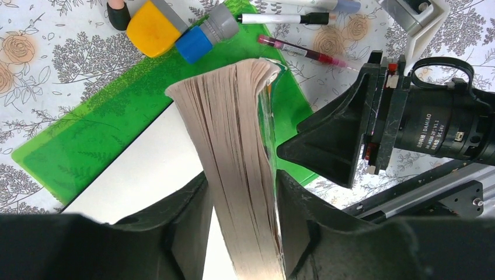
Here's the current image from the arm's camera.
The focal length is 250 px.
If the black cylindrical motor casing seen at (443,130) should be pushed toward the book seen at (233,129), do the fingers go on its right or left side in the camera image?
A: left
B: right
Answer: B
With +z pointing forward from the camera, does the book seen at (233,129) have the lesser z coordinate compared with the black cylindrical motor casing seen at (443,130)?
A: no
B: yes
Answer: B
Which direction should a lid resting on the book seen at (233,129) be shifted in the image to cover the black cylindrical motor casing seen at (443,130) instead, left or right?
A: right
B: left
Answer: A
